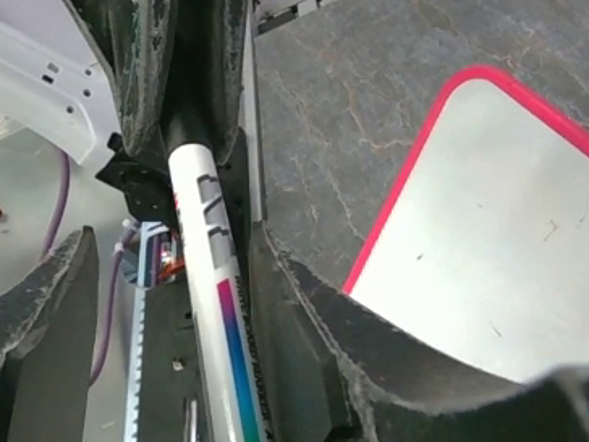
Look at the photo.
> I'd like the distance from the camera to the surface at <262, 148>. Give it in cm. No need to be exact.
65 centimeters
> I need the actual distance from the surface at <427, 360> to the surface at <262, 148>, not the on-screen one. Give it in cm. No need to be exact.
57 centimeters
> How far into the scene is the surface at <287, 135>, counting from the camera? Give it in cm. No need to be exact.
64 centimeters
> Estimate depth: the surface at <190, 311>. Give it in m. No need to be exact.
0.57 meters
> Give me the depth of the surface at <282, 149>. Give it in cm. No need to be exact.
63 centimeters
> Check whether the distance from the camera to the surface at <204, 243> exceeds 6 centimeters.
Yep
